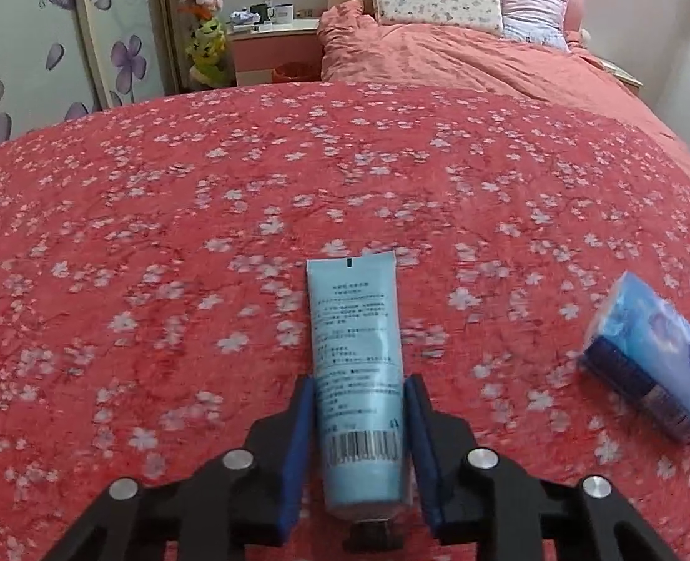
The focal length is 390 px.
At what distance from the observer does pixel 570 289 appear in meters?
0.162

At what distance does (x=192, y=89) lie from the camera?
5.866 feet

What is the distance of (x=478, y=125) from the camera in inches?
10.57

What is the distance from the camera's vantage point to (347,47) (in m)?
1.168

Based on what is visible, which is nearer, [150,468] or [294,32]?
[150,468]

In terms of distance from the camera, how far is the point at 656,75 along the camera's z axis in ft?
5.989

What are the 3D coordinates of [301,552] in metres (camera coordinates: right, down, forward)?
(-0.014, 0.080, 0.093)

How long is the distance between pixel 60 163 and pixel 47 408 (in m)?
0.218

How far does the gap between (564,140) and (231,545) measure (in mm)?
340

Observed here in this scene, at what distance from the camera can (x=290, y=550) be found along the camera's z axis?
94mm

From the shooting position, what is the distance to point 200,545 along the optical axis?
48 mm

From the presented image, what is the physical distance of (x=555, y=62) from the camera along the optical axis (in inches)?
52.19

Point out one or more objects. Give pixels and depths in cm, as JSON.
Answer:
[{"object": "pink nightstand", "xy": [270, 45], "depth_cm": 149.4}]

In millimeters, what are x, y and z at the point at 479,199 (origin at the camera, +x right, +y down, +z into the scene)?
(74, -46, 203)

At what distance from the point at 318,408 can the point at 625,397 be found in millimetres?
126

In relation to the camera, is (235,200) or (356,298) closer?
(356,298)

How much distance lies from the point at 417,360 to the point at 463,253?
63 millimetres

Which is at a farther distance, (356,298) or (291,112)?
(291,112)
